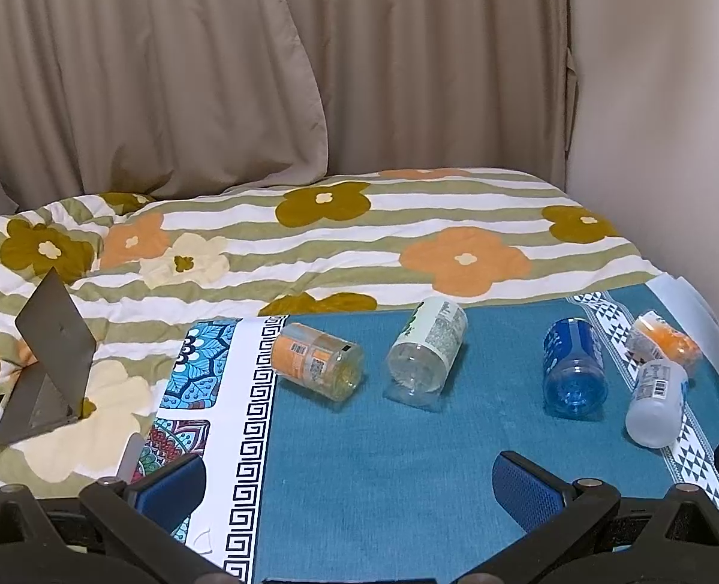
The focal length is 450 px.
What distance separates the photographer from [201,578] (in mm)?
55

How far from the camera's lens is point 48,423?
61.4 cm

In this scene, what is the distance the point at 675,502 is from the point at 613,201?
4.833 feet

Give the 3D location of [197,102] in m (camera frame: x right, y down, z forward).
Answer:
(-0.479, -0.588, 1.213)

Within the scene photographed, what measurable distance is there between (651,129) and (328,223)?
0.967 meters

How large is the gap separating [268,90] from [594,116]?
1.054 metres

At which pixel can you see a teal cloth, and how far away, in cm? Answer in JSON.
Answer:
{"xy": [376, 466], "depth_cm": 36.1}

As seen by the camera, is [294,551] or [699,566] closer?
[699,566]

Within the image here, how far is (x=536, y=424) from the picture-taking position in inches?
15.15

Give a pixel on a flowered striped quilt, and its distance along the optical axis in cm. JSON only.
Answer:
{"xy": [298, 238], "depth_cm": 107.2}

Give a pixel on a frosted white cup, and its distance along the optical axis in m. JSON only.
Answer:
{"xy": [655, 403], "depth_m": 0.328}

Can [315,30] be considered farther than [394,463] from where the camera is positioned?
Yes

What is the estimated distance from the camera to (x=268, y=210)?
117.4 cm

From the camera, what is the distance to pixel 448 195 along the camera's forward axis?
121.4 cm

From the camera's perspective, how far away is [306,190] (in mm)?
1253

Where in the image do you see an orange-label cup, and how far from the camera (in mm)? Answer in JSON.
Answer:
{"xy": [319, 361], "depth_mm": 407}

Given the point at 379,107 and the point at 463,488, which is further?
the point at 379,107

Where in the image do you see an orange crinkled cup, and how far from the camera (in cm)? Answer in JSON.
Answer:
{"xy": [664, 340], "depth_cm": 39.9}

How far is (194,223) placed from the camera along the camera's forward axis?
3.780ft

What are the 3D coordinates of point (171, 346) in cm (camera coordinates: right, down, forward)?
(-35.2, 9.5, 78.6)

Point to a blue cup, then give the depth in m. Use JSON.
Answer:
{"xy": [574, 367], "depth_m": 0.366}

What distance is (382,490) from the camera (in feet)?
1.113

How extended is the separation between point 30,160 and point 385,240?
121.0 cm
